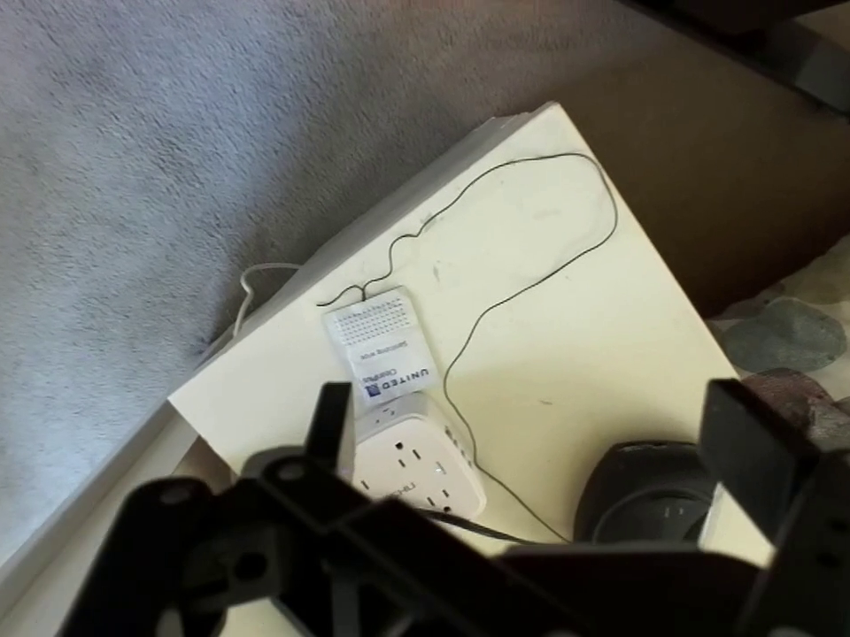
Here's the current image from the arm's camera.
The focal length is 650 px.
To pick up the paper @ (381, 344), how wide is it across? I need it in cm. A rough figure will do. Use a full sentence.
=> A gripper closing on the paper @ (381, 344) needs an opening of about 6 centimeters.
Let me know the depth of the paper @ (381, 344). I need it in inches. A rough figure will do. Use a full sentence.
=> In camera coordinates, the paper @ (381, 344) has a depth of 19 inches.
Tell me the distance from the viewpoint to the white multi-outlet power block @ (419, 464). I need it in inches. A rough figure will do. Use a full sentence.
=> The range from the camera to the white multi-outlet power block @ (419, 464) is 18 inches.
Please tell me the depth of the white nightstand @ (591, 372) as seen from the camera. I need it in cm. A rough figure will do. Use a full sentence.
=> Along the camera's viewing axis, the white nightstand @ (591, 372) is 48 centimeters out.
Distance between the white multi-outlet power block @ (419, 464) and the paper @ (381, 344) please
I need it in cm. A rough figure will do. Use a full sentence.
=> A string stretched from the white multi-outlet power block @ (419, 464) to the paper @ (381, 344) would measure 9 centimeters.
